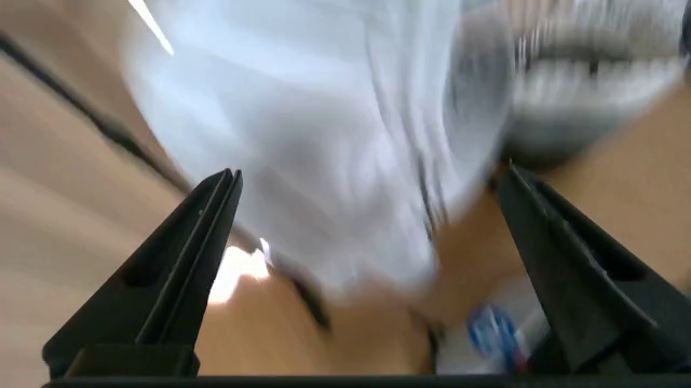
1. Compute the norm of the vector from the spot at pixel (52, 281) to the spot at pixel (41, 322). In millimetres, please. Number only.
123
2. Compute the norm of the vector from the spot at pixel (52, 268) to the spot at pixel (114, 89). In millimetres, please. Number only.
502
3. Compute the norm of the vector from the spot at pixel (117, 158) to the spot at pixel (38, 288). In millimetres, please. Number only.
387
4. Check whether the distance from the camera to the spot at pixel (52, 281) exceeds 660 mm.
yes
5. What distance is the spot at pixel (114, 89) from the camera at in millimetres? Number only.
689
